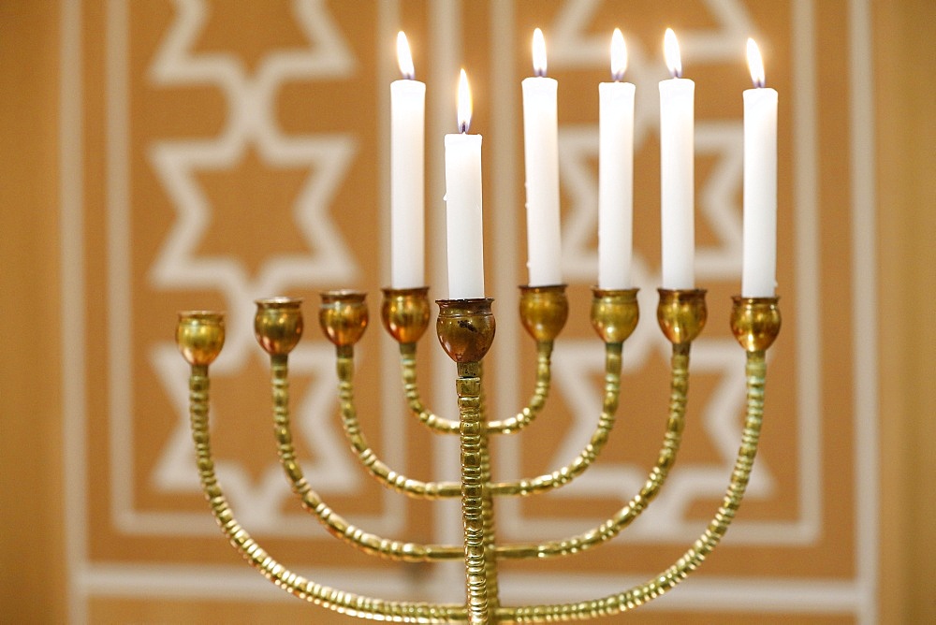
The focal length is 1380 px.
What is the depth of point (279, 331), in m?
0.56
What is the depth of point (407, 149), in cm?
55.2
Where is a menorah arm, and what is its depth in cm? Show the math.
Location: (647, 487)
Opposite edges: (549, 557), (688, 343)
Apparent size = √((688 - 549)² + (557 - 343)²) = 255 px
Actual size ≈ 10.7 cm
Distance = focal length × actual size / apparent size = 1380 × 10.7 / 255 = 57.9 cm
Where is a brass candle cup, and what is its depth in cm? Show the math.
Location: (465, 328)
Opposite edges: (462, 299), (468, 361)
Apparent size = √((468 - 462)² + (361 - 299)²) = 62 px
Actual size ≈ 2.2 cm
Distance = focal length × actual size / apparent size = 1380 × 2.2 / 62 = 49.0 cm
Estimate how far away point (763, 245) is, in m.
0.54
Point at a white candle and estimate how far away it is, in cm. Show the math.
Location: (677, 172)
Opposite edges: (671, 30), (679, 288)
Apparent size = √((679 - 671)² + (288 - 30)²) = 258 px
Actual size ≈ 10.4 cm
Distance = focal length × actual size / apparent size = 1380 × 10.4 / 258 = 55.6 cm
